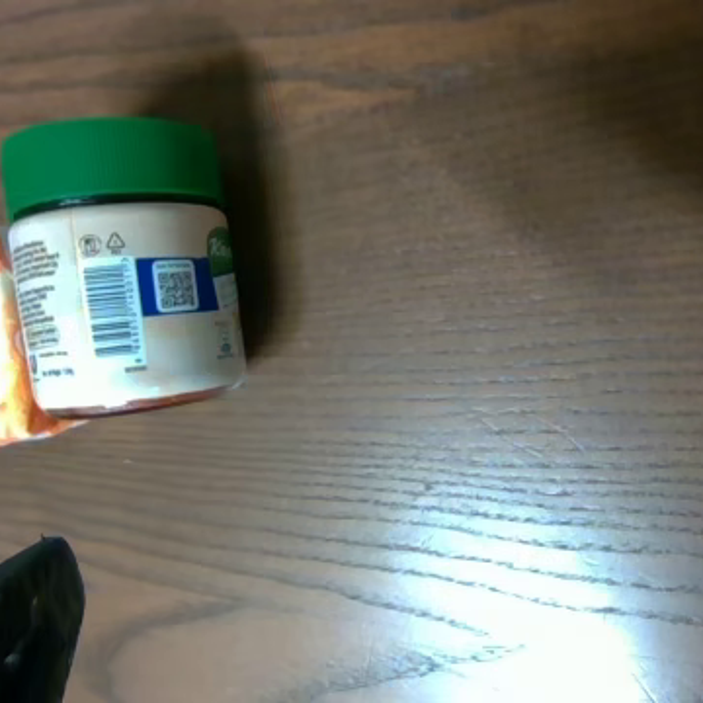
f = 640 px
[request] Work out how far the barcode @ (108, 276) is from the camera's viewpoint. [centimetres] Leave out the unit.
[reply] 17.7
[request] what's the in-plane offset to the barcode @ (108, 276) from the tool tip's line
[centimetres] Leave out the unit. Positive means right and up.
[reply] [-7.7, 1.6]
